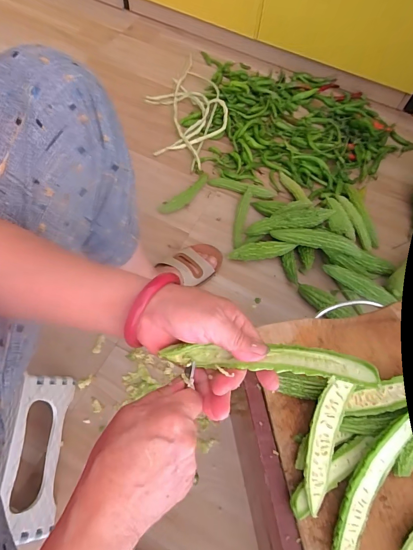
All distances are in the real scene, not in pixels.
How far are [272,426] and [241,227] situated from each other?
48.9 centimetres

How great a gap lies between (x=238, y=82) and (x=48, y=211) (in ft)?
2.801

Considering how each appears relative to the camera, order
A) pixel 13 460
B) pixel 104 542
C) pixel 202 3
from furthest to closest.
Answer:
1. pixel 202 3
2. pixel 13 460
3. pixel 104 542

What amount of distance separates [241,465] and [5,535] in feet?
1.171

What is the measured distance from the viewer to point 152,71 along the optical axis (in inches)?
40.66

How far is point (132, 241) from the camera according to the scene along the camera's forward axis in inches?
19.81

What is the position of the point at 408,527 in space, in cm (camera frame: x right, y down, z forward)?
(21.5, 26.9, 34.8)

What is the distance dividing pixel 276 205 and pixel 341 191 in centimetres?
17.6

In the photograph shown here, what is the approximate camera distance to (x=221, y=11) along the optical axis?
1130 millimetres

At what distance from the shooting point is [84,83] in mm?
347

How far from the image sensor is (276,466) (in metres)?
0.380

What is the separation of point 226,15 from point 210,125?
52.1 centimetres

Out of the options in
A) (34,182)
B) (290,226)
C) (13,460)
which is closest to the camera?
(34,182)

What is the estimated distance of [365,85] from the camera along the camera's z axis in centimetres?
97.4

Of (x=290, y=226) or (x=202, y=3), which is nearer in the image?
(x=290, y=226)

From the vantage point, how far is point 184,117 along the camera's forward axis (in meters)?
0.950

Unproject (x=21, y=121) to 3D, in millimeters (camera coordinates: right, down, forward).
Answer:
(-181, -150, 320)

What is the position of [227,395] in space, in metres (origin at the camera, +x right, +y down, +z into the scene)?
(0.016, 0.097, 0.262)

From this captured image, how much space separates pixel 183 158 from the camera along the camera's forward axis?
87.9cm

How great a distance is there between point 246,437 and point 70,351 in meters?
0.377

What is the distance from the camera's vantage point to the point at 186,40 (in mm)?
1109

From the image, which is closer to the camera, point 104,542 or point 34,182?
point 104,542

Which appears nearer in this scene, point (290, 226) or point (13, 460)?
point (13, 460)
